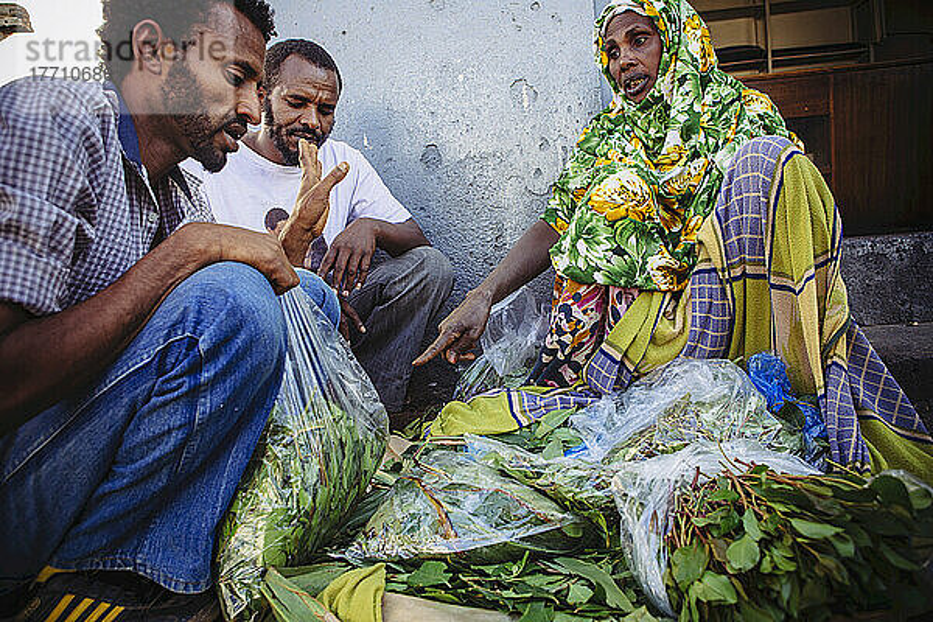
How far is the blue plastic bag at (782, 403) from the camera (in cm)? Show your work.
Endpoints: (752, 355), (826, 460)
True size ≈ 33.4 cm
Apparent size = √((826 - 752)² + (460 - 355)²) = 128 px
Focal length ≈ 690 px
Distance = focal length · true size / apparent size = 690 · 33.4 / 128 = 180.0 cm
